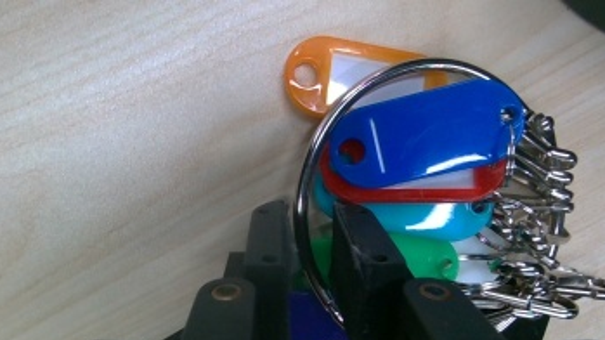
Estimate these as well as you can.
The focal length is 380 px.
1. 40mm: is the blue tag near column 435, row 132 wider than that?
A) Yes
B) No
B
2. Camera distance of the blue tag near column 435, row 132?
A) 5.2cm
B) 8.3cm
B
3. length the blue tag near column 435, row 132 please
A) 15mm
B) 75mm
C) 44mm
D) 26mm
C
